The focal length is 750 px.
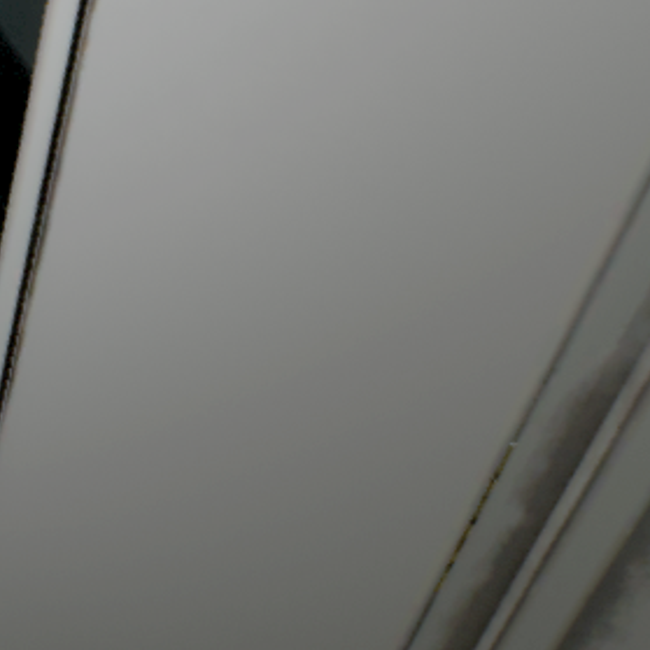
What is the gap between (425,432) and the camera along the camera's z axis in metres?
0.65

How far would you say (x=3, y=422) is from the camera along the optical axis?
2.59 ft

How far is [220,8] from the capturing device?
0.64m

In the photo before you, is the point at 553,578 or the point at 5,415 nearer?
the point at 553,578

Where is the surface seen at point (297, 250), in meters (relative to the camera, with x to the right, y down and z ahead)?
(-0.03, -0.06, 0.66)

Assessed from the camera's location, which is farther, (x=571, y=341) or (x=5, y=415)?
(x=5, y=415)

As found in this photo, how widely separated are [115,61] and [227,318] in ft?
0.84

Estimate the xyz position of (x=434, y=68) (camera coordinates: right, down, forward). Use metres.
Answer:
(0.08, -0.19, 0.60)

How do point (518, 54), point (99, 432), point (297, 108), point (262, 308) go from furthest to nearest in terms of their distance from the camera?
point (99, 432) → point (262, 308) → point (297, 108) → point (518, 54)

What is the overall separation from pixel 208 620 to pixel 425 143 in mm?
514

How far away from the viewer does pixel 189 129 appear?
0.66 m

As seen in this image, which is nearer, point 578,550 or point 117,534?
point 578,550

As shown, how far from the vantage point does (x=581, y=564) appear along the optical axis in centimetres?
70

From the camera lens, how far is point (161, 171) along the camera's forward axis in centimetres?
68

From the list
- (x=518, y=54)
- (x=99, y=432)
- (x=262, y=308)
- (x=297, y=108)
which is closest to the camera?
(x=518, y=54)

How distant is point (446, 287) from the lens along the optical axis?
0.63 m

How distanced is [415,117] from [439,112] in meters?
0.02

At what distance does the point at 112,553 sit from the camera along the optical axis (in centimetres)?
78

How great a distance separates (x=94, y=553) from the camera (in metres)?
0.79

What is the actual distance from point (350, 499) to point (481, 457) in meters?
0.12

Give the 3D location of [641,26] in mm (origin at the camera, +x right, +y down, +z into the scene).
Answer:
(208, -200, 559)

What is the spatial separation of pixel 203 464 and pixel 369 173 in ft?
1.04

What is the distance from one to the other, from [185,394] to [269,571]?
194 mm
